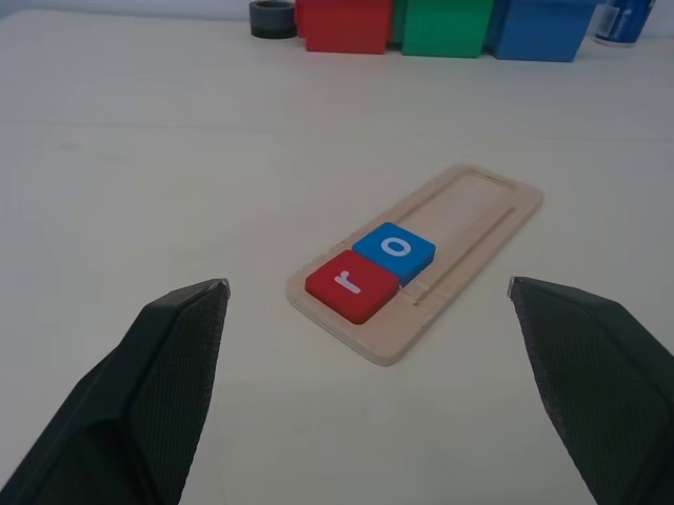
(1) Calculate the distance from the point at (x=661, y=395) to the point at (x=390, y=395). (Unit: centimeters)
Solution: 12.4 centimeters
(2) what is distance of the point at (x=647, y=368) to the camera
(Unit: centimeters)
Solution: 6.2 centimeters
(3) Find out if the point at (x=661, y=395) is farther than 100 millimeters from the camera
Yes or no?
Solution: no
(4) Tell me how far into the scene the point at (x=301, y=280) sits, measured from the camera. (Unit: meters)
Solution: 0.223 meters
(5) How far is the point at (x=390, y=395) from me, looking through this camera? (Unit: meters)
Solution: 0.174 meters
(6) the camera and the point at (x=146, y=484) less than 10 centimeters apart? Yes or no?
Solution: yes
